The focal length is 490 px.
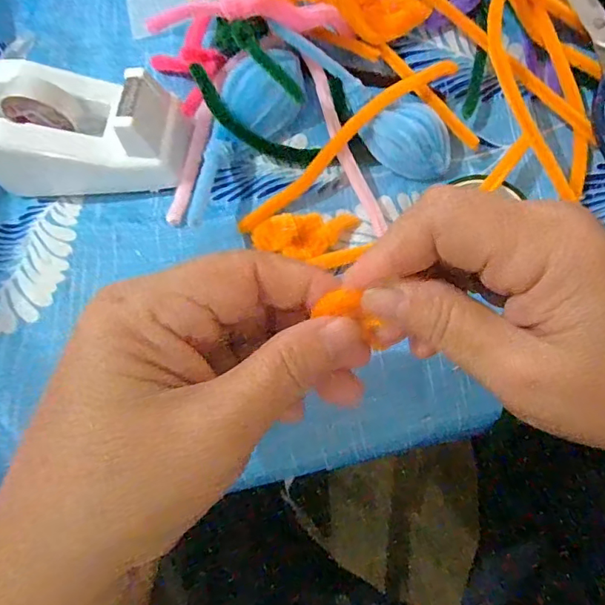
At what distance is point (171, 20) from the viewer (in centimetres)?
26.6

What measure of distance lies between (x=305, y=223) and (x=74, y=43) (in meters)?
0.204

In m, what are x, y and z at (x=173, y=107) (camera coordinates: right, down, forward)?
(-0.064, -0.103, 0.275)

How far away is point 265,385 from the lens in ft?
0.469

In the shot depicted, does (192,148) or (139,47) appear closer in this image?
(192,148)

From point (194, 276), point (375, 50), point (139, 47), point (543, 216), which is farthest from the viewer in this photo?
point (139, 47)

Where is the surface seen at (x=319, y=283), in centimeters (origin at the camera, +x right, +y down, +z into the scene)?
(0.7, -0.6, 16.0)

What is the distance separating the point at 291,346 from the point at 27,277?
186 millimetres

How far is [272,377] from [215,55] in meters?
0.224

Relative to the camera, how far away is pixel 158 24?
0.262 metres

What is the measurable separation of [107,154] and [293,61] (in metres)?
0.108

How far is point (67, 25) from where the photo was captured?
1.114 feet

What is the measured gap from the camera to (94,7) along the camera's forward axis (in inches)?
13.46

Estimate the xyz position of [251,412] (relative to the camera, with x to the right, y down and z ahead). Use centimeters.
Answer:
(-1.2, 3.0, 13.9)

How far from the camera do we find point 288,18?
0.257m

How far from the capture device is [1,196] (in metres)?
0.298

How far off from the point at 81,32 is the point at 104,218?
140 mm

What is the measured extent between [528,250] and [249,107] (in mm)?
190

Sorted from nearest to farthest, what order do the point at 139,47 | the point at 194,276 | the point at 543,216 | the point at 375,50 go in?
the point at 543,216 → the point at 194,276 → the point at 375,50 → the point at 139,47

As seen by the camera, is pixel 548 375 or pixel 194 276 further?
pixel 194 276

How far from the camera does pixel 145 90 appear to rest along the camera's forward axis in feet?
0.852

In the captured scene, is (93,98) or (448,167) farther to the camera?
(93,98)

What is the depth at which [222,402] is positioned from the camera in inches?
5.46
